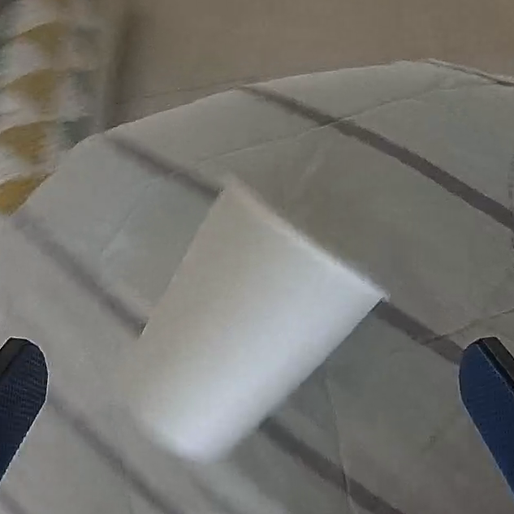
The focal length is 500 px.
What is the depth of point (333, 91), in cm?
25.2
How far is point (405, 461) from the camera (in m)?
0.182
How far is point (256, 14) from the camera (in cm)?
119.7
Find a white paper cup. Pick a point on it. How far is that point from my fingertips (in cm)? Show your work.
Where the fingertips would meet: pixel (248, 328), depth ≈ 13.1 cm
White paper cup: pixel (258, 303), depth ≈ 15.4 cm
Ahead = object depth - fingertip depth = 15.4 - 13.1 = 2.3 cm
Right of the fingertips ≈ 0.3 cm
Down from the fingertips ≈ -0.2 cm
Straight-line distance = √(ahead² + right² + down²) = √(2.3² + 0.3² + (-0.2)²) = 2.3 cm
